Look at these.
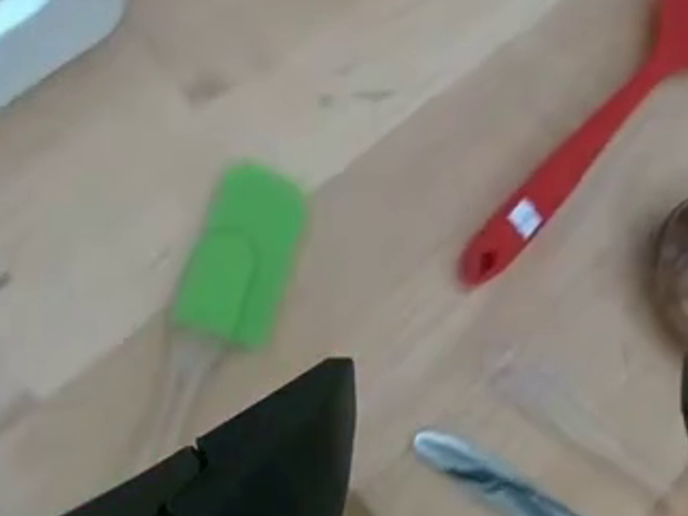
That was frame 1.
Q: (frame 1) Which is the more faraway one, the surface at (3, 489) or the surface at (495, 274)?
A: I'd go with the surface at (495, 274).
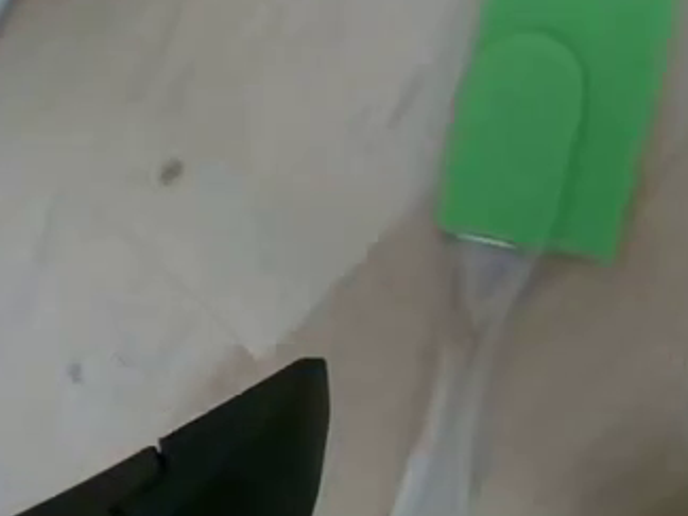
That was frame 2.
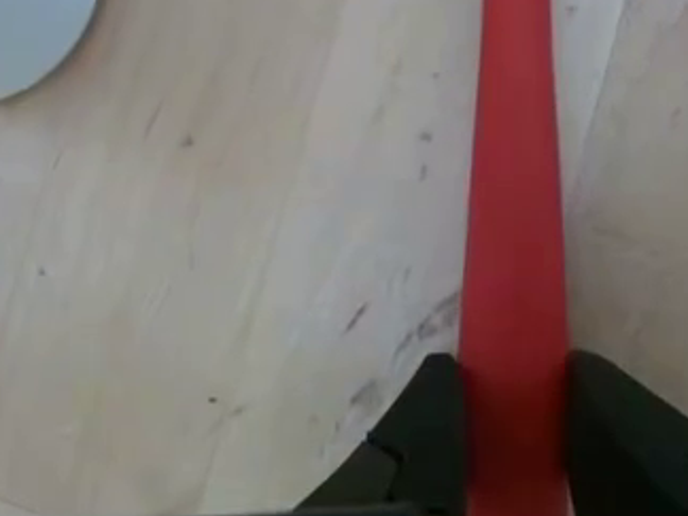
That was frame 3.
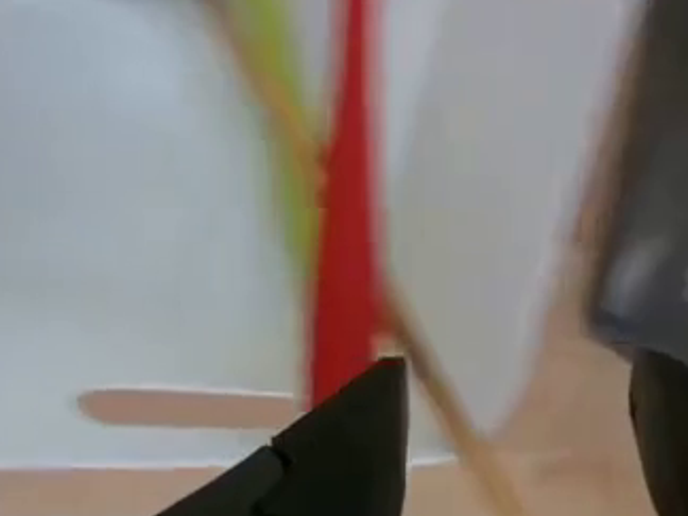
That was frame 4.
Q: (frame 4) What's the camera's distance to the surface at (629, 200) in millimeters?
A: It's 266 millimeters away.
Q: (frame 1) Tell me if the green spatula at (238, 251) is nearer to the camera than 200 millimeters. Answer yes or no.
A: no
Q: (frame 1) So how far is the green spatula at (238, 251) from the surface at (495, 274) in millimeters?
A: Somewhere around 98 millimeters.
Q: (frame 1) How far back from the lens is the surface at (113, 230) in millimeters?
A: I'd say 243 millimeters.
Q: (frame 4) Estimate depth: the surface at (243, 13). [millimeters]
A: 189 millimeters or so.
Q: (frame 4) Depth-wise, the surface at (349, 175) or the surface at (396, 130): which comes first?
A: The surface at (349, 175), by the look of it.
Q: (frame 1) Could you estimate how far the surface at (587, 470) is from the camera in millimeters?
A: The surface at (587, 470) sits about 267 millimeters away.
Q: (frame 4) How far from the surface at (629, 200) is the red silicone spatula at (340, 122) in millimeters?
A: It's about 153 millimeters.
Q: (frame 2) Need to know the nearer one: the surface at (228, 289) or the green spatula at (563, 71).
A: It's the green spatula at (563, 71).
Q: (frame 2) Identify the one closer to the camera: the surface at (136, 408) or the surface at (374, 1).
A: Looks like the surface at (374, 1).
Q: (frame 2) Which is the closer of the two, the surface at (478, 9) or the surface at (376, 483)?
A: The surface at (478, 9).
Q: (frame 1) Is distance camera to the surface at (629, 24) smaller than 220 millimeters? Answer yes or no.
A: no
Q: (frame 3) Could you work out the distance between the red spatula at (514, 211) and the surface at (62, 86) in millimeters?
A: 68 millimeters or so.
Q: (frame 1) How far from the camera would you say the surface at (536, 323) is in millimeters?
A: Roughly 268 millimeters.
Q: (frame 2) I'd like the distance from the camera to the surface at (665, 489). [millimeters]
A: Depth: 125 millimeters.
